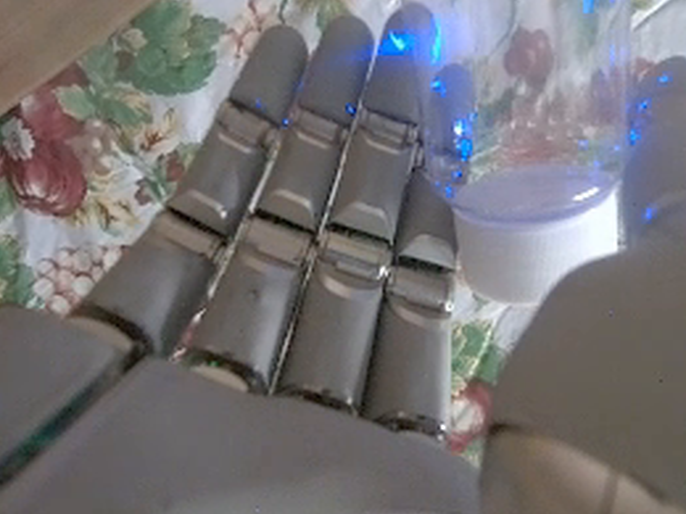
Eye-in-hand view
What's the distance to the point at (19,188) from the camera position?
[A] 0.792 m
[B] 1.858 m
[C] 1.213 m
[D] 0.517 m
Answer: [D] 0.517 m
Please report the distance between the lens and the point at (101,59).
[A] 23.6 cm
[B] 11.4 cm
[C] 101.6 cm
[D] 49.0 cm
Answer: [D] 49.0 cm
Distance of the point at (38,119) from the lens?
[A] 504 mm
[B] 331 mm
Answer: [A] 504 mm
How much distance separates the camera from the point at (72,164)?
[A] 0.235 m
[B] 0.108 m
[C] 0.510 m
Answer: [C] 0.510 m
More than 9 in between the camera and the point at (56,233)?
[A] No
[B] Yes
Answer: [B] Yes
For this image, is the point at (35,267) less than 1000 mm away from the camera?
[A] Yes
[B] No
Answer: [A] Yes
